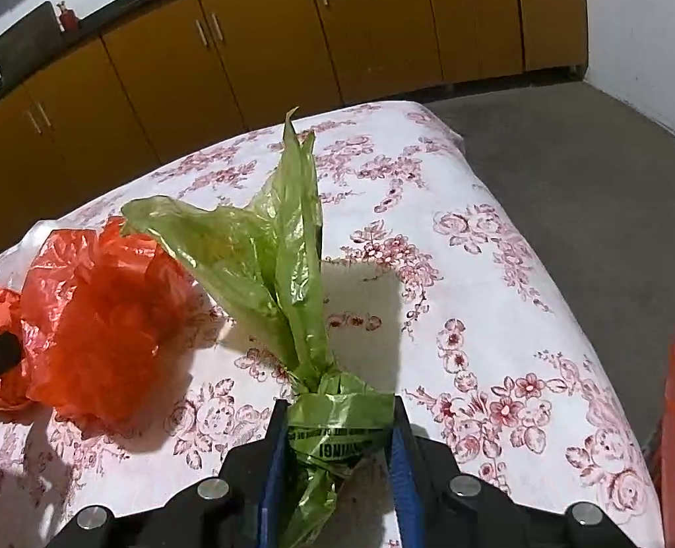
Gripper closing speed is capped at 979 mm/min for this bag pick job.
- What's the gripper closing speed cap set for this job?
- It's capped at 979 mm/min.
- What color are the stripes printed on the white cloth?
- No stripes, it's a floral print.
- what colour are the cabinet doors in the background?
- Brown
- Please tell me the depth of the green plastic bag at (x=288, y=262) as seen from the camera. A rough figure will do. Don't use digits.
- Twelve centimetres.
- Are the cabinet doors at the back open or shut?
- The cabinet doors in view are shut.
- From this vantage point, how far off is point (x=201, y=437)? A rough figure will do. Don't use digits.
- Fifteen centimetres.
